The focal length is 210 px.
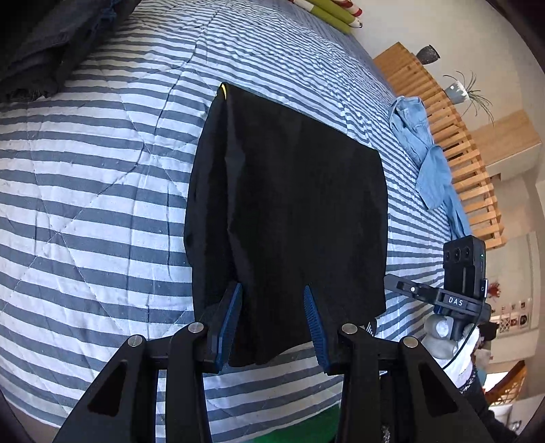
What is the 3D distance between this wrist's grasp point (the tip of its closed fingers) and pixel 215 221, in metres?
0.065

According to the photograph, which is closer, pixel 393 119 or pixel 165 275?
pixel 165 275

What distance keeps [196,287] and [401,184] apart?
0.462 metres

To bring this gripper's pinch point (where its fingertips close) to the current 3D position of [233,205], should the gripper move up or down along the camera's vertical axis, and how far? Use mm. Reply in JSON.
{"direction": "up", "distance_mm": 55}

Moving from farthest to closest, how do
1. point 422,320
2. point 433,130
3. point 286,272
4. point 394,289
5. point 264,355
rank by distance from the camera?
point 433,130
point 422,320
point 394,289
point 286,272
point 264,355

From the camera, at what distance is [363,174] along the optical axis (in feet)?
0.949

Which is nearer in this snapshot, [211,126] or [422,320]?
[211,126]

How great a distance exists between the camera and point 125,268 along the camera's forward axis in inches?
4.81

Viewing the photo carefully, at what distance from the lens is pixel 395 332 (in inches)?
10.75

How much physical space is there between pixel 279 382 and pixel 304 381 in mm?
30

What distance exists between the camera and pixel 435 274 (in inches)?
17.34

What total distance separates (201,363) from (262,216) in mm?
136

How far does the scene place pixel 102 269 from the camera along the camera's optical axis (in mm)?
112

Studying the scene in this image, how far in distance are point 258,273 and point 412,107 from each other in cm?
81.3

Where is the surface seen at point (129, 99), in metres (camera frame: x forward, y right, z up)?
(0.143, -0.143, 0.131)

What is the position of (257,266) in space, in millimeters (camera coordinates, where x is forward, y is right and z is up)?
(168, -12, -29)

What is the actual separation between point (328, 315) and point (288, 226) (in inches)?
4.69

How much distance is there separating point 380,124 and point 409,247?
32.3 centimetres

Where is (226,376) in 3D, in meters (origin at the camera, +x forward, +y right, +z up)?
(0.138, -0.038, -0.118)

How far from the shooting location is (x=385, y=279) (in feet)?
0.879

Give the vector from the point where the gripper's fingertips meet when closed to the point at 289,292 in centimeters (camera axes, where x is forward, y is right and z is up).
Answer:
(5.1, 1.5, -2.0)

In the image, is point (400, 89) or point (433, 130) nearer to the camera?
point (433, 130)

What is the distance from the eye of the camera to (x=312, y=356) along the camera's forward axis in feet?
0.606

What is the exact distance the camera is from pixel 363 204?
273 mm

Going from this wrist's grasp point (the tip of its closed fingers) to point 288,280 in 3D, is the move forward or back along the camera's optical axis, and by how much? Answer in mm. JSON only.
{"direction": "forward", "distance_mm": 53}

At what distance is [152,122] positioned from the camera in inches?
6.05

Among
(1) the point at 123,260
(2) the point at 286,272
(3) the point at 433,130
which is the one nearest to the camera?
(1) the point at 123,260
